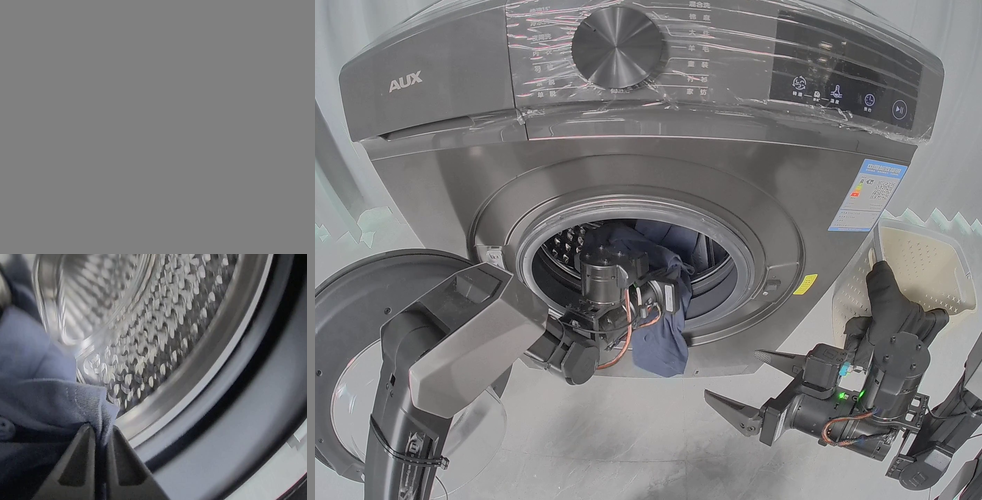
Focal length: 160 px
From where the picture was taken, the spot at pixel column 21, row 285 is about 14.5 cm away.
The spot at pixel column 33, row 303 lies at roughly 17.1 cm from the camera.
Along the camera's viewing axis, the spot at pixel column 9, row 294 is 14.0 cm out.
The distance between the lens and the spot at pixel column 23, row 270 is 13.2 cm.
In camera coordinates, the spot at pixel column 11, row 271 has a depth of 12.3 cm.
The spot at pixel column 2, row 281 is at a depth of 12.3 cm.
